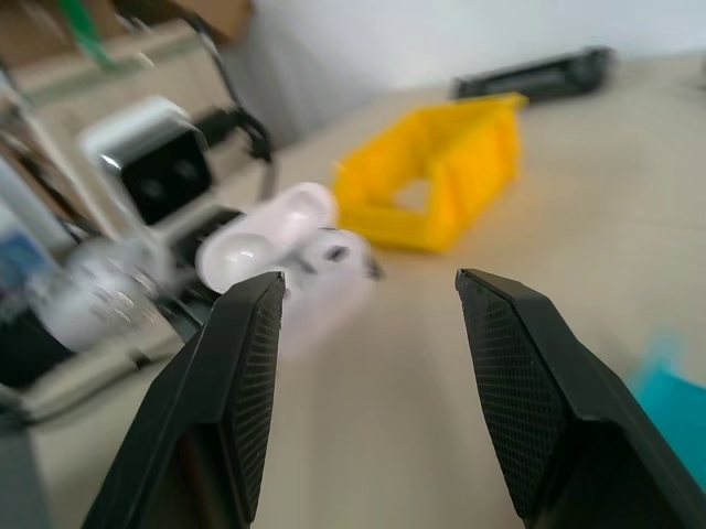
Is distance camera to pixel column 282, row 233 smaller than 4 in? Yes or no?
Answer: No.
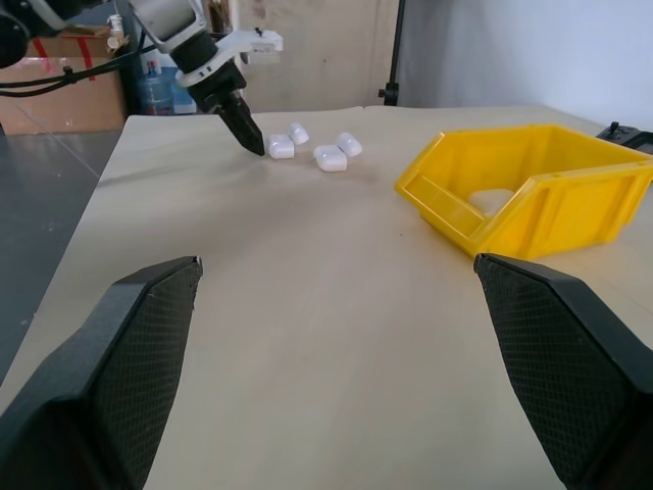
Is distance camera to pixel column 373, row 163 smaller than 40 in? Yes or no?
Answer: Yes.
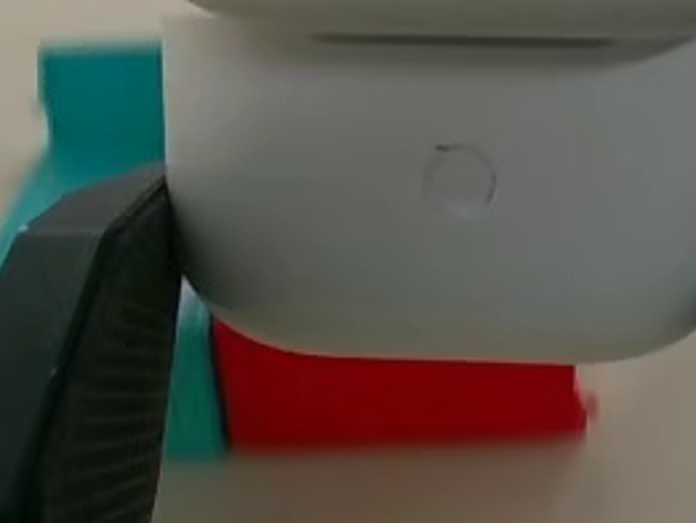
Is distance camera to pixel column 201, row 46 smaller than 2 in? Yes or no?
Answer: No.
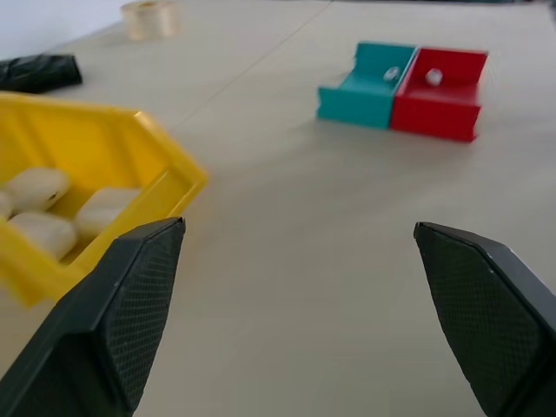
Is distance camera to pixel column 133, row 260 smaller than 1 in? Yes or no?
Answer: No.
